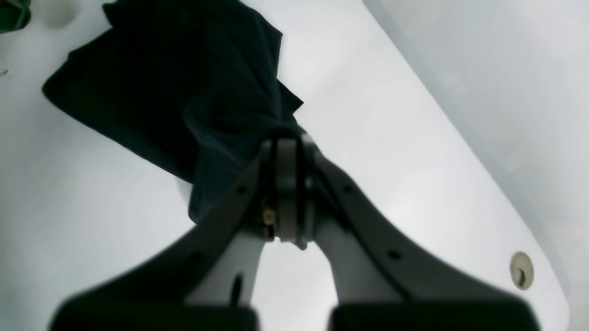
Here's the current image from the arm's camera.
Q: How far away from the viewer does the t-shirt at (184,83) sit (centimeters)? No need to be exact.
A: Depth: 29 centimeters.
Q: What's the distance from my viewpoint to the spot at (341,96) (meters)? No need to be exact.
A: 0.41 meters.
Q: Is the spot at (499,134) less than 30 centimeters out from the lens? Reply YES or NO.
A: NO
